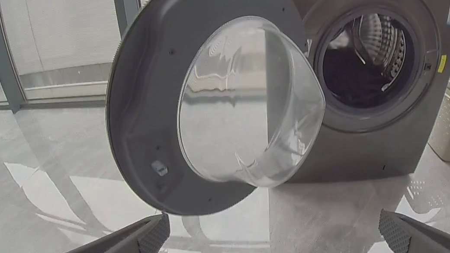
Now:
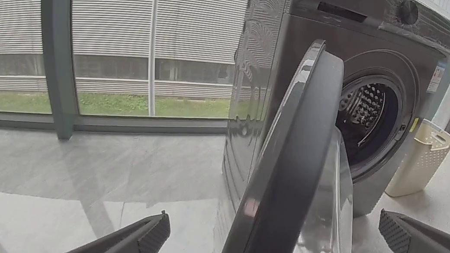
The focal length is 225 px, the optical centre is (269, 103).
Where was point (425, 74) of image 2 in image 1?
[437, 1]
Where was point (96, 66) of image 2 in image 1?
hidden
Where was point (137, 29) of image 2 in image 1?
hidden
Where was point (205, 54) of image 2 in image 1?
hidden
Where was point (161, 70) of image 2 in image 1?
hidden
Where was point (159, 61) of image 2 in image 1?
hidden
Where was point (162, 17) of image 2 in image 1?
hidden
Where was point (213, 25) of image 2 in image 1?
hidden
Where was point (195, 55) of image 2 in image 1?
hidden
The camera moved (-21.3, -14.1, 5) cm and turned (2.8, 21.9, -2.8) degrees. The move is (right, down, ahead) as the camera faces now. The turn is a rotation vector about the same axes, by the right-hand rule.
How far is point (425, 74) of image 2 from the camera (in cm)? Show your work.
Same point in image 1: (437, 1)
Lens distortion: too large to triangulate
Estimated depth ≈ 58.4 cm
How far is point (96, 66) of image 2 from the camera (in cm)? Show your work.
Same point in image 1: hidden, so can't triangulate
Estimated depth ≈ 93.9 cm
